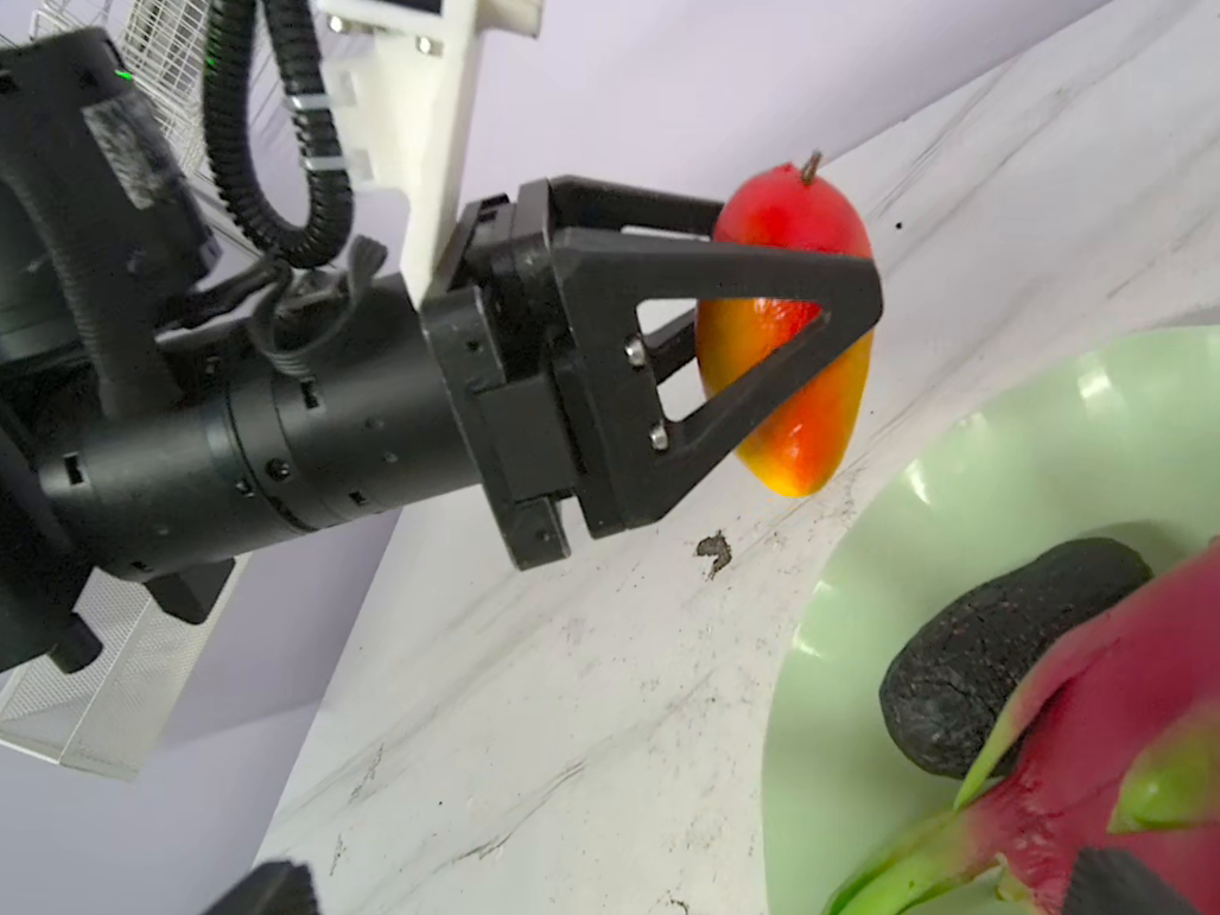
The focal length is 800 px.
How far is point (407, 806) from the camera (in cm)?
56.3
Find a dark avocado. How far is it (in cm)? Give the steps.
Pixel: (953, 675)
Edge pixels: (898, 747), (1096, 538)
Span in the image = sqrt((1096 - 898)^2 + (747 - 538)^2) = 288 px
Physical span ≈ 8.8 cm
Depth = focal length * physical span / span in the image = 800 * 8.8 / 288 = 24.4 cm
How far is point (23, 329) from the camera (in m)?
0.17
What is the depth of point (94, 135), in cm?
16.6
